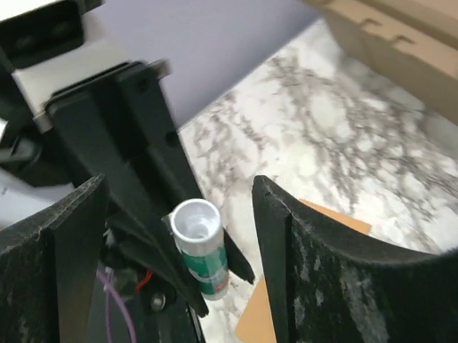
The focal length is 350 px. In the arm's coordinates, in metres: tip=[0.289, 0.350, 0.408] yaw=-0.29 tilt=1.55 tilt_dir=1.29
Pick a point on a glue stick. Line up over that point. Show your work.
Glue stick: pixel (204, 255)
Going straight down, the gripper lands at: (375, 327)
Offset right in the image ≈ 0.001 m
Offset up in the image ≈ -0.027 m (as if seen from straight overhead; perspective puts the point's pixel above the landing spot)
Image right, in the arm's axes = (cos(yaw), sin(yaw)) = (cos(-0.29), sin(-0.29)) = (0.958, -0.286)
Image up, in the arm's axes = (-sin(yaw), cos(yaw)) = (0.286, 0.958)
Move = offset right × image right + offset up × image up = 0.001 × (0.958, -0.286) + (-0.027) × (0.286, 0.958) = (-0.007, -0.026) m
Target = tip + move = (0.289, 0.350) + (-0.007, -0.026) = (0.282, 0.324) m
Distance to move = √((-0.007)² + (-0.026)²) = 0.027 m
Already lined up (within 0.02 m)? 0.027 ≥ 0.02, so no
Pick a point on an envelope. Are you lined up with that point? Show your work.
Envelope: pixel (254, 323)
Going straight down, the gripper lands at: (375, 327)
Offset right in the image ≈ -0.155 m
Offset up in the image ≈ 0.023 m
Image right, in the arm's axes = (cos(yaw), sin(yaw)) = (cos(-0.29), sin(-0.29)) = (0.958, -0.286)
Image up, in the arm's axes = (-sin(yaw), cos(yaw)) = (0.286, 0.958)
Move = offset right × image right + offset up × image up = -0.155 × (0.958, -0.286) + 0.023 × (0.286, 0.958) = (-0.142, 0.066) m
Target = tip + move = (0.289, 0.350) + (-0.142, 0.066) = (0.147, 0.416) m
Distance to move = √((-0.142)² + 0.066²) = 0.157 m
Lined up (within 0.02 m)? 0.157 ≥ 0.02, so no
